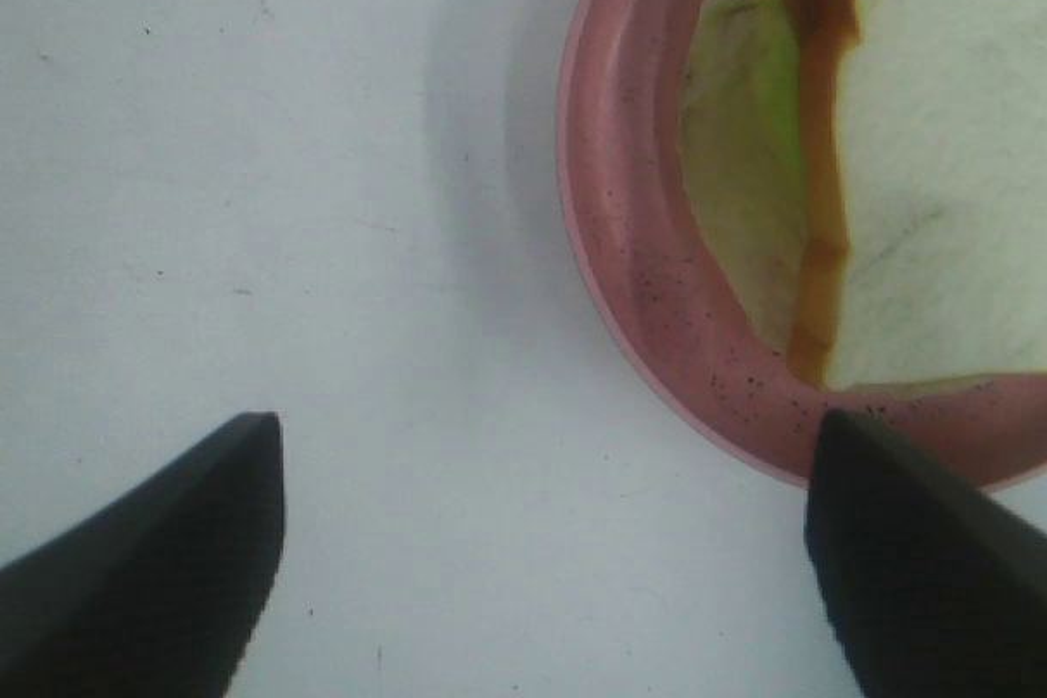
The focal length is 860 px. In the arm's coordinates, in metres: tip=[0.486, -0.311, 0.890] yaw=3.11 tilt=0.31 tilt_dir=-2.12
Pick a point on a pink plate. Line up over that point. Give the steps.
Pink plate: at (667, 304)
Spot straight below the gripper: (467, 307)
Error right in the picture ~ 0.061 m
Error up in the picture ~ 0.001 m
Picture right, in the arm's axes = (cos(yaw), sin(yaw)) = (cos(3.11), sin(3.11)) = (-1.000, 0.032)
Picture up, in the arm's axes = (-sin(yaw), cos(yaw)) = (-0.032, -1.000)
Move = error right * picture right + error up * picture up = 0.061 * (-1.000, 0.032) + 0.001 * (-0.032, -1.000) = (-0.061, 0.001) m
Goal = tip + move = (0.486, -0.311) + (-0.061, 0.001) = (0.425, -0.310) m
Length of the move = sqrt((-0.061)**2 + 0.001**2) = 0.061 m
Lined up already (within 0.02 m)? 0.061 >= 0.02, so no
